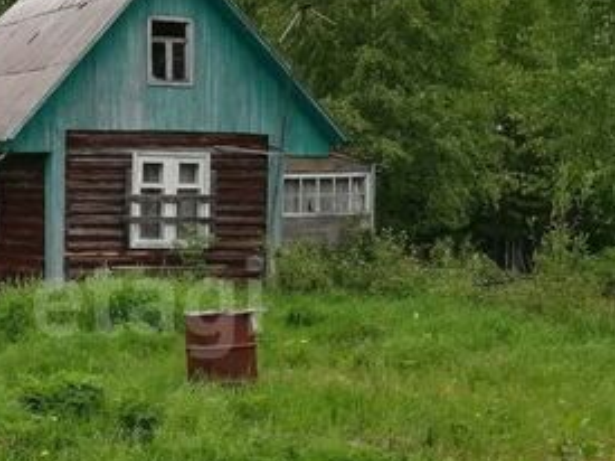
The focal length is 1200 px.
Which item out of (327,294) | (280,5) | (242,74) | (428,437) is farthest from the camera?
(280,5)

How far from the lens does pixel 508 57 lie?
1554 inches

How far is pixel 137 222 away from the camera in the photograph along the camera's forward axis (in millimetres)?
19836

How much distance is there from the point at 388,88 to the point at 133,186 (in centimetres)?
1114

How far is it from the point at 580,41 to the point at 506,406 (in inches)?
458

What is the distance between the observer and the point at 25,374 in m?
9.53

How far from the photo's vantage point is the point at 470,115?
30.7 meters

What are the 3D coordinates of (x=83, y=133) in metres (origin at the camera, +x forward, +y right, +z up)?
(19.43, -3.63, 1.59)

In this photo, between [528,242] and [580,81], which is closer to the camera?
[580,81]

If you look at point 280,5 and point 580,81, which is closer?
point 580,81

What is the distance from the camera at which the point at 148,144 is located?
786 inches

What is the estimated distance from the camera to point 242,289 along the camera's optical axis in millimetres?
18508

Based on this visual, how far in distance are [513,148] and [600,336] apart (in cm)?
1913

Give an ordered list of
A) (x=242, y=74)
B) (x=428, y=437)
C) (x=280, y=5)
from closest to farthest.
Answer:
1. (x=428, y=437)
2. (x=242, y=74)
3. (x=280, y=5)

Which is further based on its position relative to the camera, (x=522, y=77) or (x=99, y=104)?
(x=522, y=77)

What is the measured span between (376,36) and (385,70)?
93 cm

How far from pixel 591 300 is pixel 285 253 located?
5.12 metres

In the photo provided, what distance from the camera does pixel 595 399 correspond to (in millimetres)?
10079

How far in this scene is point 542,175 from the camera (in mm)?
31184

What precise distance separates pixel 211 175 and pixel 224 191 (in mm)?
369

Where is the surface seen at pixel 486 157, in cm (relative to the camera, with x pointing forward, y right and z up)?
(3082, 437, 177)

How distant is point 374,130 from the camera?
29383 millimetres

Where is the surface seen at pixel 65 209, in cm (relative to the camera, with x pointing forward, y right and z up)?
(1928, -391, 36)
